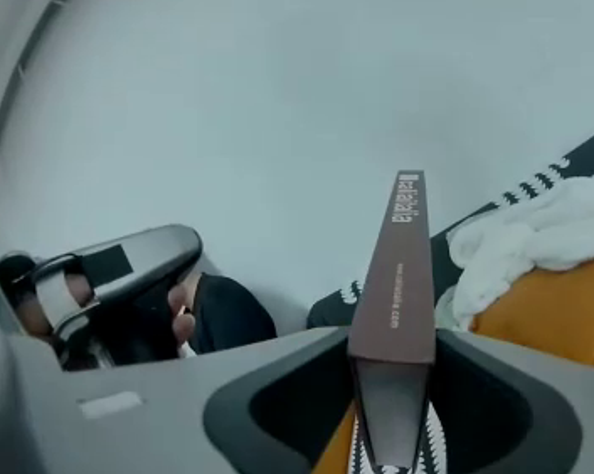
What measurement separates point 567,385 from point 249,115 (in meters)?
0.916

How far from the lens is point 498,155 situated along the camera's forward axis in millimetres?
575

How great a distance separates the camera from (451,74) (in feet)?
1.825

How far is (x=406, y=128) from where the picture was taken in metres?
0.655

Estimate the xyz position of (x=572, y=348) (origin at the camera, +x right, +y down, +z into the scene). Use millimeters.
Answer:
(445, 219, 248)

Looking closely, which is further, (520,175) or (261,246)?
(261,246)

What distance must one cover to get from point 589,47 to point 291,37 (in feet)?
3.452

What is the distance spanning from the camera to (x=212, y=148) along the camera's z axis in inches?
34.87

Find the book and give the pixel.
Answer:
(397,286)

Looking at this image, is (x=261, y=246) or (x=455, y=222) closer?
(x=455, y=222)

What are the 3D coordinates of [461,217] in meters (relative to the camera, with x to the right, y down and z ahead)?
(0.510, -0.054, 0.674)

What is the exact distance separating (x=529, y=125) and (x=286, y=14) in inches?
34.45

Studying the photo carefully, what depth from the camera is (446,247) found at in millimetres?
673

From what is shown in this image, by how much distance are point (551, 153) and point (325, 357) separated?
3.074 ft

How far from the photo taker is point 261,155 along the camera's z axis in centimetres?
83.3

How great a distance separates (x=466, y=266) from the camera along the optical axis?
57.4cm

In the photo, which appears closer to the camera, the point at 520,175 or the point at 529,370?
the point at 529,370

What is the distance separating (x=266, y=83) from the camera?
757mm
